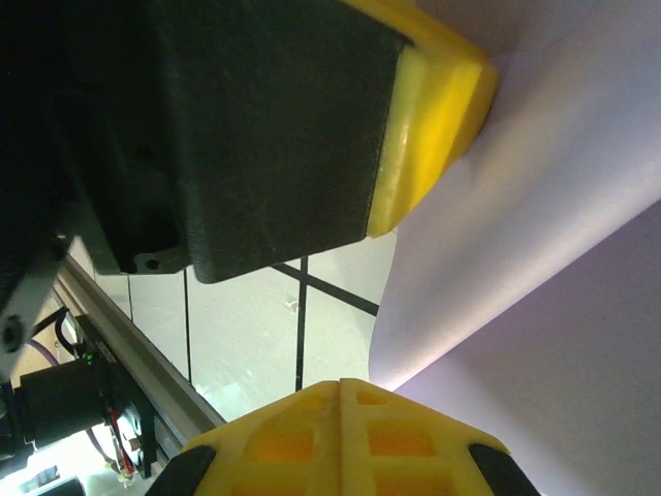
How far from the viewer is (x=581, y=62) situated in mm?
75

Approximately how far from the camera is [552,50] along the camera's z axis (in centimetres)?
7.8

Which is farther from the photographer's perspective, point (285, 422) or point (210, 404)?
point (210, 404)

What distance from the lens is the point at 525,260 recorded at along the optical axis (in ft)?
0.290

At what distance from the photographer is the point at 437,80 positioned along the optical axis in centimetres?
6.1

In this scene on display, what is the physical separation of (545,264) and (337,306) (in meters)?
0.068

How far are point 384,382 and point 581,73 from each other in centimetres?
9.4

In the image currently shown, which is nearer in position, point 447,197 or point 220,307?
point 447,197

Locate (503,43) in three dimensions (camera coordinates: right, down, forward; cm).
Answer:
(3.6, -4.4, 8.5)

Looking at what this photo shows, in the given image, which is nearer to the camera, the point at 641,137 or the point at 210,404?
the point at 641,137

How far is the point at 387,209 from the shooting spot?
7.5 cm

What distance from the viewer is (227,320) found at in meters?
0.196

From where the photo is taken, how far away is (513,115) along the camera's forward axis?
0.280ft

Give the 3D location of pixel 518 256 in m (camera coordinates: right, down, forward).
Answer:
(0.041, 0.001, 0.089)

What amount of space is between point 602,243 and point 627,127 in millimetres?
21

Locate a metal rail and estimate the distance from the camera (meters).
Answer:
(135, 346), 0.322 meters

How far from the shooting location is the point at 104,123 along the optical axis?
0.198 ft
